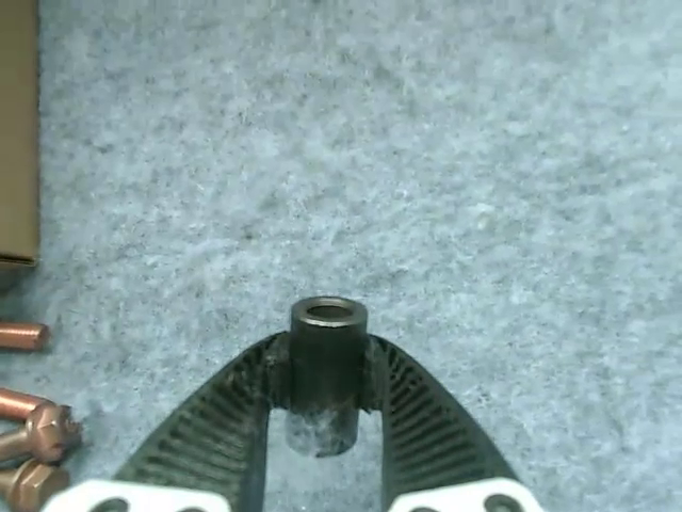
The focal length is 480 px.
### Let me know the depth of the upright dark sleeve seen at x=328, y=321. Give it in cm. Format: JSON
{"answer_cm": 10.7}

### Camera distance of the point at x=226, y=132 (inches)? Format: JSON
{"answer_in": 7.2}

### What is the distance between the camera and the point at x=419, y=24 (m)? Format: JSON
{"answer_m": 0.176}

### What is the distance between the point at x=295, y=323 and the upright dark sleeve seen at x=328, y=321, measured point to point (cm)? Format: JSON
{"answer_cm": 0.8}

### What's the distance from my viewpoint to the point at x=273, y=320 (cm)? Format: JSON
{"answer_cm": 16.9}

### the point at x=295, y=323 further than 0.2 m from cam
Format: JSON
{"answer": false}

